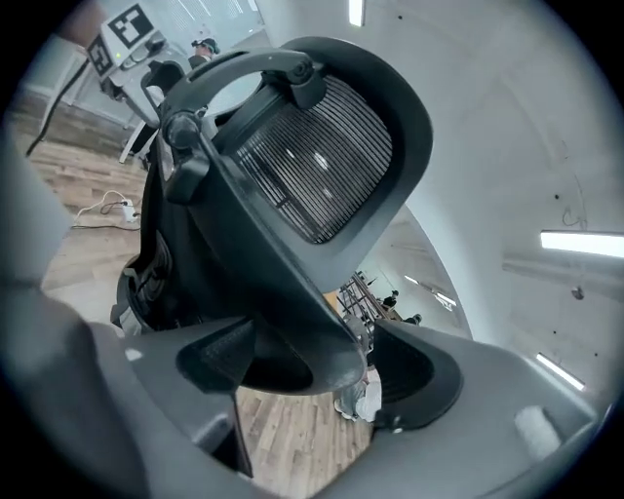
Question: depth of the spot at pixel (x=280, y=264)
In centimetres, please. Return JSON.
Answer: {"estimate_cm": 9.2}

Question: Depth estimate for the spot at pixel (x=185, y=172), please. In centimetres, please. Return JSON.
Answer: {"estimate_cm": 7.1}

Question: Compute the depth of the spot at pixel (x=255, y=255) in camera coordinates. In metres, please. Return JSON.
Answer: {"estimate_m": 0.094}

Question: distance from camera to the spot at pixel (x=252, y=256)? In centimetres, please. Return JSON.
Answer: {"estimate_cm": 9.4}

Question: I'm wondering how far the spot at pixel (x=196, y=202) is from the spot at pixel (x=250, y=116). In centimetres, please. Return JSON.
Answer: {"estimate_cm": 9.0}

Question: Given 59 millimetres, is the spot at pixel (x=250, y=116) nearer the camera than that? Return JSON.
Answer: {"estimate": false}

